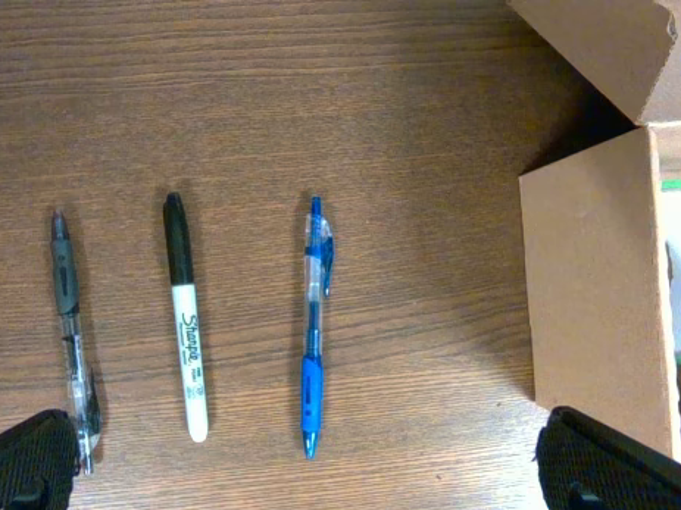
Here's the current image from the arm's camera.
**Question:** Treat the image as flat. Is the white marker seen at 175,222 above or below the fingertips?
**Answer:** above

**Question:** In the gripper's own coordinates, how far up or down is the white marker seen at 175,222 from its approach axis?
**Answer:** down: 0.021 m

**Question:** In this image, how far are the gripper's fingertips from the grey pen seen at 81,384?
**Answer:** about 0.210 m

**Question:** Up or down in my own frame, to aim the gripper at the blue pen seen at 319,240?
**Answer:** down

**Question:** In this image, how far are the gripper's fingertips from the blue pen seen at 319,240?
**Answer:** about 0.176 m

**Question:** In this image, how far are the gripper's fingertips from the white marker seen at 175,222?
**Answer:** about 0.190 m

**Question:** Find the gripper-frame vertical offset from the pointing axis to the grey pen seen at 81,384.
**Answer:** down: 0.100 m

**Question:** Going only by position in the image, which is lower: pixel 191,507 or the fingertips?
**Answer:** pixel 191,507

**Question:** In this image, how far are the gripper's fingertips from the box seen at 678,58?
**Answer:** about 0.198 m

